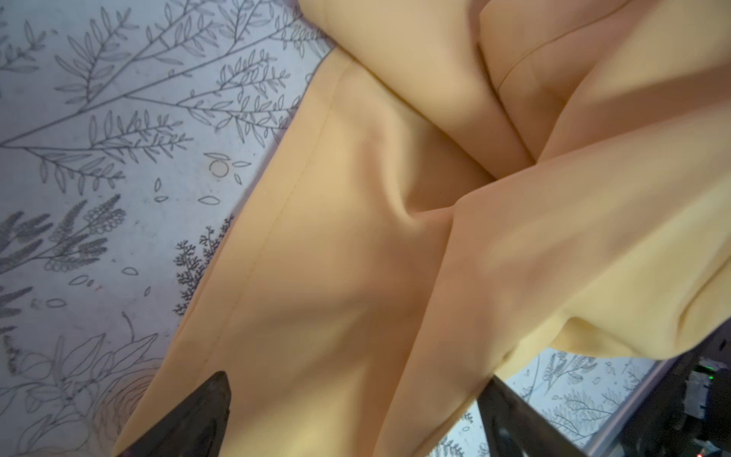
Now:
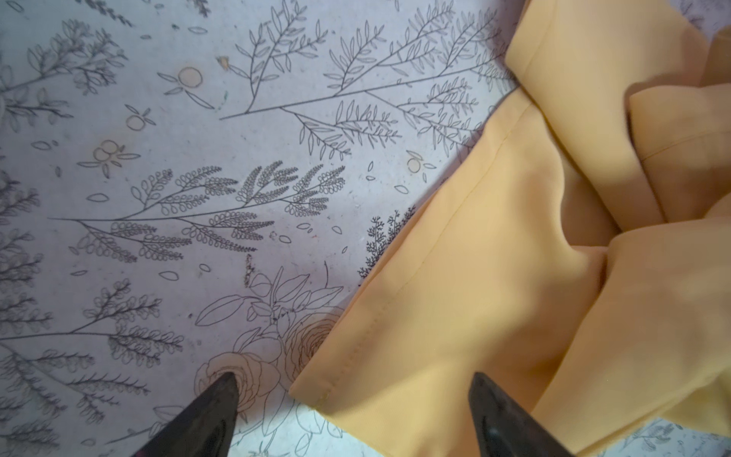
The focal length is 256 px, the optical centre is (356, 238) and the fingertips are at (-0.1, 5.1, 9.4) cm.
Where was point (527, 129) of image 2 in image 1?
[350, 92]
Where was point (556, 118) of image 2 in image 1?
[380, 69]
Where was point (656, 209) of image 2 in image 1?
[515, 142]
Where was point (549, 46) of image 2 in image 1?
out of view
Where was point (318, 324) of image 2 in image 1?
[133, 385]
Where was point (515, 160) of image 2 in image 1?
[346, 129]
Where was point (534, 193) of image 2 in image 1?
[369, 165]
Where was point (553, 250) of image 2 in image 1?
[396, 223]
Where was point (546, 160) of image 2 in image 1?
[374, 122]
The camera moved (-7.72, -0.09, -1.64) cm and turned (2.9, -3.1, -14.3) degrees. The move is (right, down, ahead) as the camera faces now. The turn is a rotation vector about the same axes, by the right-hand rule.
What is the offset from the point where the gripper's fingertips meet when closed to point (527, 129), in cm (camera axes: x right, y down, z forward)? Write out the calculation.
Match in image 1: (350, 92)
Lens distortion: small
Without the rotation = (350, 92) rotated by (-2.9, 3.1, 14.3) degrees = (398, 113)
Shift in x = 398 - 527 = -129 px
Pixels from centre = 398 - 356 = 42 px
Depth = (focal length * move right - pixels from centre * move ahead) / shift = (256 * (-7.72) - 42 * (-1.64)) / (-129) = (-1976.32 - (-68.88)) / (-129) = -1907.44 / (-129) = 14.8 cm
Right of the camera: about 10.0 cm
Down from the camera: about -5.9 cm
Offset = (right, down, depth) - fingertips = (10.0, -5.9, 14.8) - (-0.1, 5.1, 9.4) = (10.1, -11.0, 5.4) cm
If I closed now, would that point be between the fingertips? no
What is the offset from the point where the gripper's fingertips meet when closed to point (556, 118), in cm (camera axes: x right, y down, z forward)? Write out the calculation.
Match in image 1: (380, 69)
Lens distortion: small
Without the rotation = (380, 69) rotated by (-2.9, 3.1, 14.3) degrees = (432, 98)
Shift in x = 432 - 556 = -124 px
Pixels from centre = 432 - 356 = 76 px
Depth = (focal length * move right - pixels from centre * move ahead) / shift = (256 * (-7.72) - 76 * (-1.64)) / (-124) = (-1976.32 - (-124.64)) / (-124) = -1851.68 / (-124) = 14.9 cm
Right of the camera: about 11.7 cm
Down from the camera: about -6.6 cm
Offset = (right, down, depth) - fingertips = (11.7, -6.6, 14.9) - (-0.1, 5.1, 9.4) = (11.8, -11.7, 5.5) cm
If I closed now, would that point be between the fingertips? no
